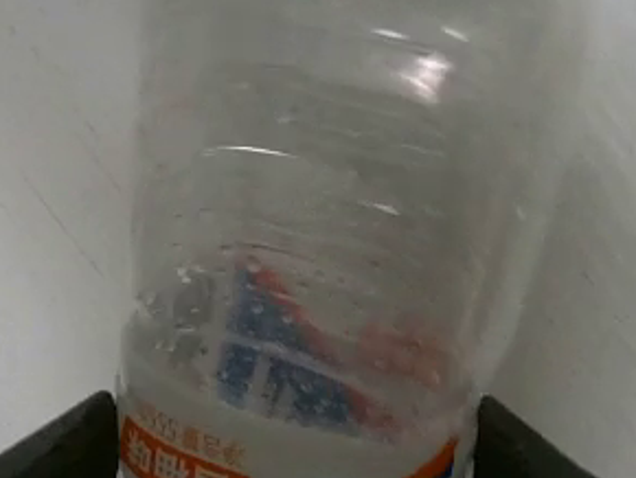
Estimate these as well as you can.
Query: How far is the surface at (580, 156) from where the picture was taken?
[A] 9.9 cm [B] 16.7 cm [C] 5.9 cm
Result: [B] 16.7 cm
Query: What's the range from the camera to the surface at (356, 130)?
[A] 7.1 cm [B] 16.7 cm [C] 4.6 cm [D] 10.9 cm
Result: [B] 16.7 cm
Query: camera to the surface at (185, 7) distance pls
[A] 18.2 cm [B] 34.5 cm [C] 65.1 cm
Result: [A] 18.2 cm
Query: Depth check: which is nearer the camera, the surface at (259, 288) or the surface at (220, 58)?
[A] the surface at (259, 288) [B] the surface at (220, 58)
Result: [A] the surface at (259, 288)
